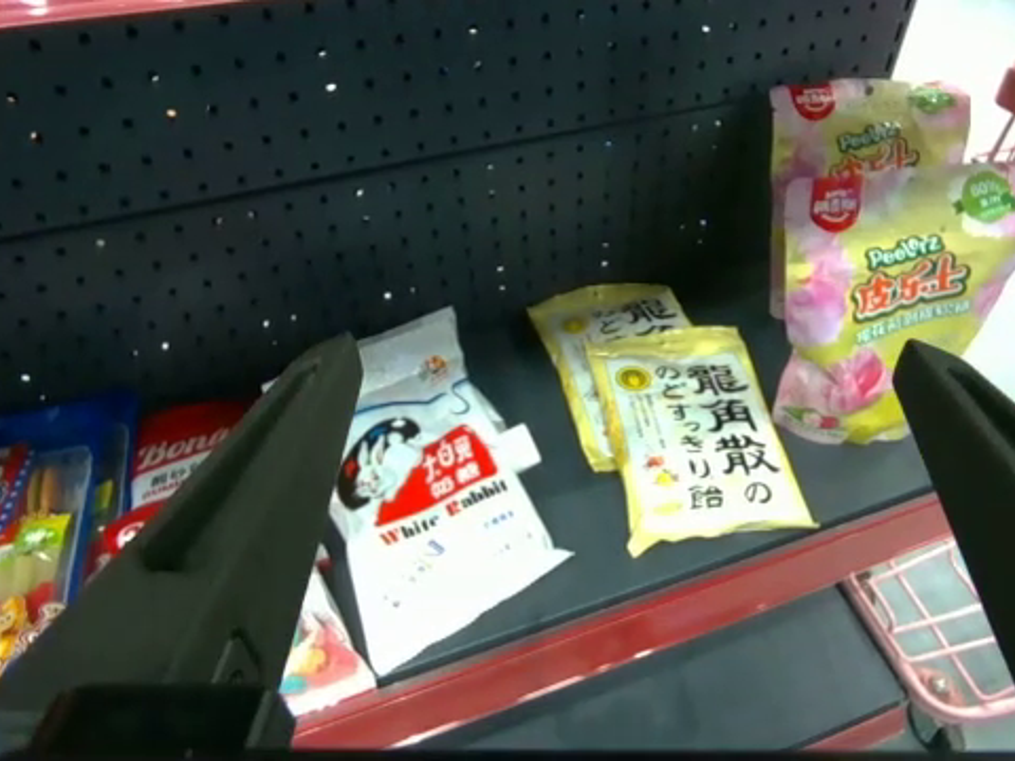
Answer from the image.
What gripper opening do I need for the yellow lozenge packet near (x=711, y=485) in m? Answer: Approximately 0.119 meters.
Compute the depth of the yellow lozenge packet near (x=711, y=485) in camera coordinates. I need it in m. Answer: Approximately 0.477 meters.
